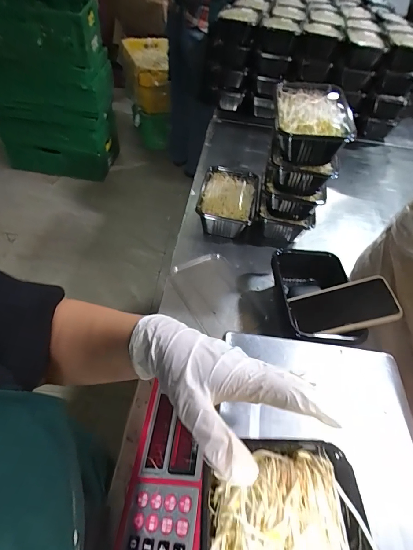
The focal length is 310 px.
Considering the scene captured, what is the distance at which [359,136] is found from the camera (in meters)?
1.031

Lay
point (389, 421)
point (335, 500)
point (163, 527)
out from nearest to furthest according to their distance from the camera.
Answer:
point (335, 500) < point (163, 527) < point (389, 421)

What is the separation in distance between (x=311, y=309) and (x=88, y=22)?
207.3 cm

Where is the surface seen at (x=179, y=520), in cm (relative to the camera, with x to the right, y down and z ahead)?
(-2.7, 24.2, 30.8)

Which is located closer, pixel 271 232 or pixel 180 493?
pixel 180 493

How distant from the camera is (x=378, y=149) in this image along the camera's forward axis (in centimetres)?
97.1

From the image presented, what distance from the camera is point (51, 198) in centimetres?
201.1

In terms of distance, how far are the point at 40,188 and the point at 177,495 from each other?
2.195 m

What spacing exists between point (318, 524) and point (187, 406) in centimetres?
13.0

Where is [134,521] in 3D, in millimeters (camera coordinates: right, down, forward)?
(-74, 254, 324)

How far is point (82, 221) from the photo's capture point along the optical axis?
73.28 inches

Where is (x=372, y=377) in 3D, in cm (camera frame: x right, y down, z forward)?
(19.8, 12.2, 37.4)

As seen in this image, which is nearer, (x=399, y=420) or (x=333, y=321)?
(x=399, y=420)

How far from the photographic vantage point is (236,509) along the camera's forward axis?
229 mm

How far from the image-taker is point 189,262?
615mm

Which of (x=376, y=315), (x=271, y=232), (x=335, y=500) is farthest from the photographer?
(x=271, y=232)

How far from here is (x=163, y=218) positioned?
2025 mm

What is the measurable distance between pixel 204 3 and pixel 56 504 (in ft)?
6.029

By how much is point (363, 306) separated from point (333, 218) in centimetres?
34.6

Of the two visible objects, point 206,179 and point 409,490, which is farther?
point 206,179

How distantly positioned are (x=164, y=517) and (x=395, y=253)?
482 millimetres

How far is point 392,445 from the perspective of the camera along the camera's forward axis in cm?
34.2

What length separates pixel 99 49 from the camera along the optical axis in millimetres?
1897
